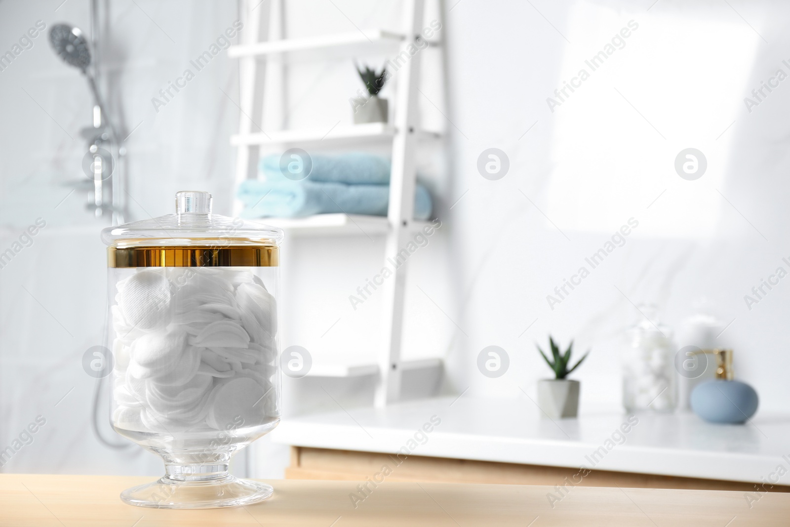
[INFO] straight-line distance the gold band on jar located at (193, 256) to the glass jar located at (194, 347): 0.08 metres
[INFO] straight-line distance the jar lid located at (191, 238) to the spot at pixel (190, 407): 0.14 metres
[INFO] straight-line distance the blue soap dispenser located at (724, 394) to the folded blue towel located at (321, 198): 0.78 metres
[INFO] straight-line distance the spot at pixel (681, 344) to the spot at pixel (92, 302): 1.06 metres
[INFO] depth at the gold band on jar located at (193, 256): 1.01 metres
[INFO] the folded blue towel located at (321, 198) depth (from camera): 2.17 metres
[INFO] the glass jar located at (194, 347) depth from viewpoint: 1.00 metres
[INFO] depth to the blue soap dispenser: 1.93 metres
